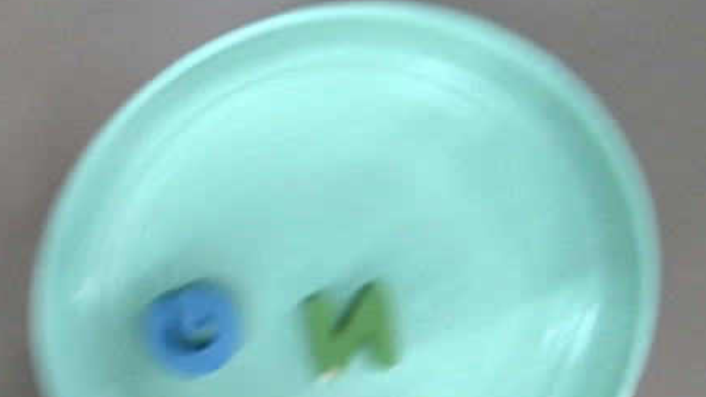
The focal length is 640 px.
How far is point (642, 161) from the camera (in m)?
0.218
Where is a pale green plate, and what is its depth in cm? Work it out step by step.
Location: (337, 146)
Opposite edges: (48, 221), (652, 326)
Apparent span = sqrt((652 - 48)^2 + (326 - 221)^2) = 613 px
Real span ≈ 19.5 cm
Depth = focal length * real span / apparent span = 640 * 19.5 / 613 = 20.4 cm
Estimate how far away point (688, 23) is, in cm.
20.4
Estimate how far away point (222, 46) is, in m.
0.173
